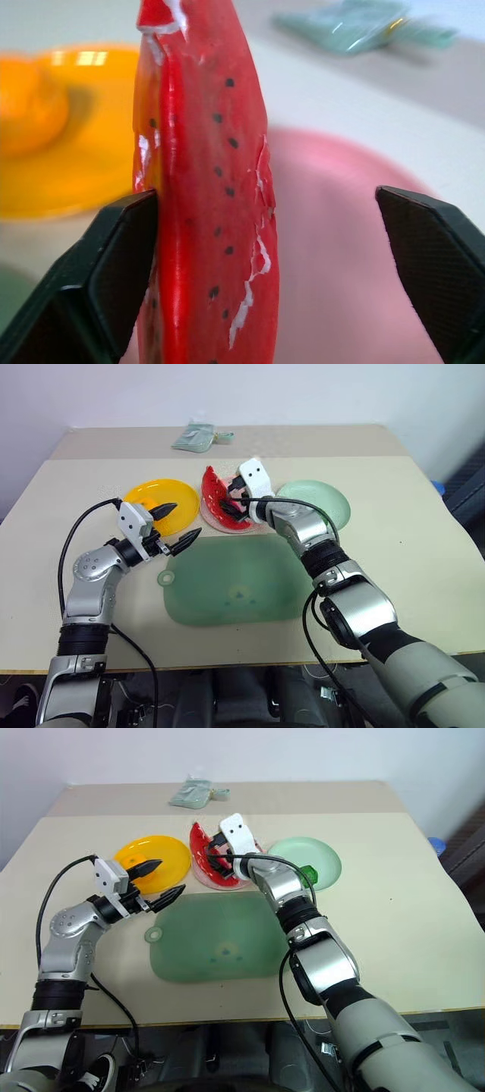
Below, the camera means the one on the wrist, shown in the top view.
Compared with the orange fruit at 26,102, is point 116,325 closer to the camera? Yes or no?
Yes

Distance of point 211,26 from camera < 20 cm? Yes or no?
Yes

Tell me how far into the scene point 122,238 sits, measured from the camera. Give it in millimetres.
70 mm

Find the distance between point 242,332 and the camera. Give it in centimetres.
9.9 cm

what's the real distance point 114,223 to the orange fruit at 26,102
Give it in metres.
0.179 m

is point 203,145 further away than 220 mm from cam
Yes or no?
No

